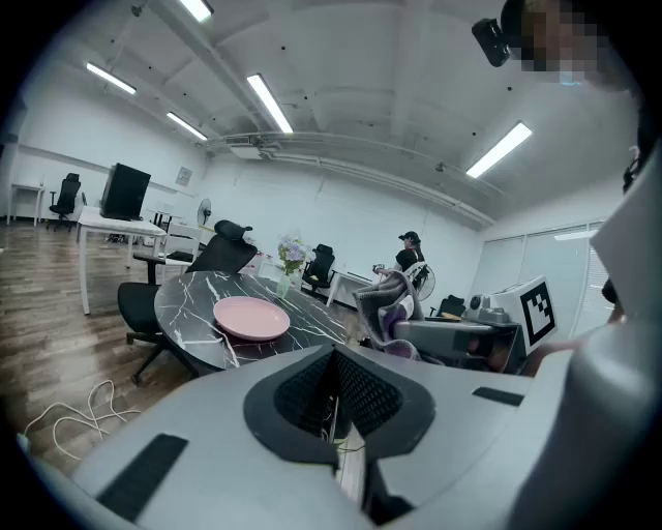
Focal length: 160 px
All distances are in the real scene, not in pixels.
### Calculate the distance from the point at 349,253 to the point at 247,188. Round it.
128 inches or so.

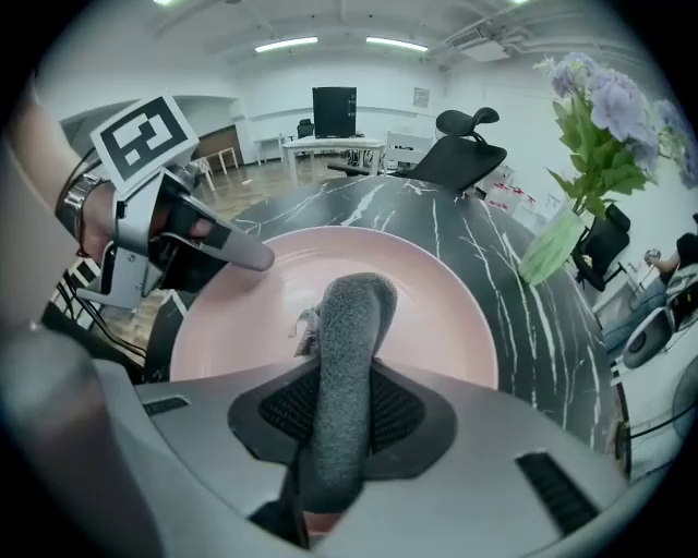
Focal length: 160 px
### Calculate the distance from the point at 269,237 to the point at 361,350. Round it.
9 inches or so.

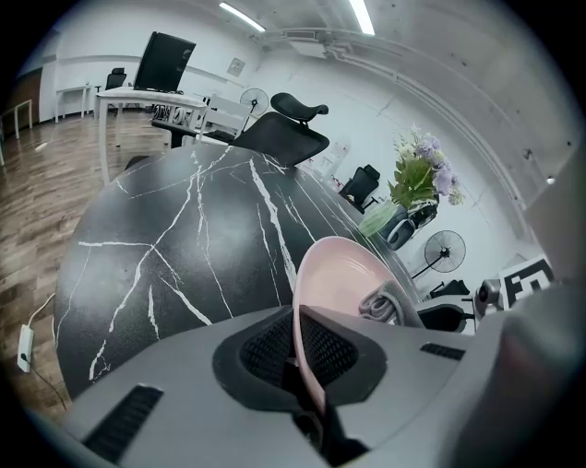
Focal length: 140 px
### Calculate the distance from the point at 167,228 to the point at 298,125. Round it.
32 inches or so.

